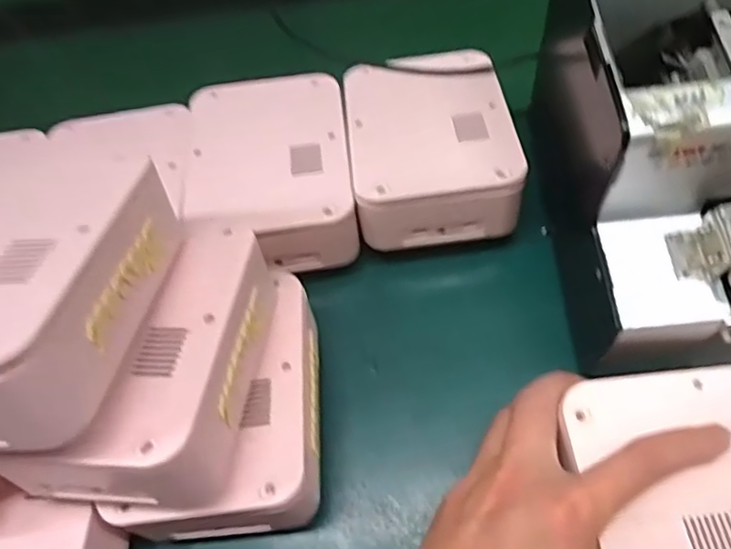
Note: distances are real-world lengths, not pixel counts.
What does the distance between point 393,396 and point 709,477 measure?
6.37 inches

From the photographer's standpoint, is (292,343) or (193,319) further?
(292,343)

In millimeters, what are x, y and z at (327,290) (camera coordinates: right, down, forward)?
(-23, 10, 376)

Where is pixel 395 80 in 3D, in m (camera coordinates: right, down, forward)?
(0.019, -0.124, 0.389)

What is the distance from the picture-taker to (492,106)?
36.8 centimetres

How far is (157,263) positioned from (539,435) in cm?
18.4

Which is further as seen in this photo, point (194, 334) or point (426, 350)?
point (426, 350)

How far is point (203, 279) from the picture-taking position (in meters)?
0.276

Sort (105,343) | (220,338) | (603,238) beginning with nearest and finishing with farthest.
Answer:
(105,343) < (220,338) < (603,238)

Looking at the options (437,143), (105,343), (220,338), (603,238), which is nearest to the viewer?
(105,343)

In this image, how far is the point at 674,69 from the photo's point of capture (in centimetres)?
32.2

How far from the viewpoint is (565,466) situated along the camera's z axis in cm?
26.8

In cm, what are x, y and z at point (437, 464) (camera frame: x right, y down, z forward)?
(3.9, 10.4, 33.1)

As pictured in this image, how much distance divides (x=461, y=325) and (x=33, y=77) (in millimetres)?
505

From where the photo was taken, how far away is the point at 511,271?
1.241 feet

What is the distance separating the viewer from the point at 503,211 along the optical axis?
34.8cm

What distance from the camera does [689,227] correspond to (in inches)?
11.08

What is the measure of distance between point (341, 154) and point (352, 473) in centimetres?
18.2

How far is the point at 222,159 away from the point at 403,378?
169mm

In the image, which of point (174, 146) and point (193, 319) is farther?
point (174, 146)

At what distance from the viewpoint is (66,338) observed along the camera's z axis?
8.20 inches

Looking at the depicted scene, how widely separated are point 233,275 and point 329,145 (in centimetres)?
12.3

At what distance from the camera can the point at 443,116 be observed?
0.366 metres
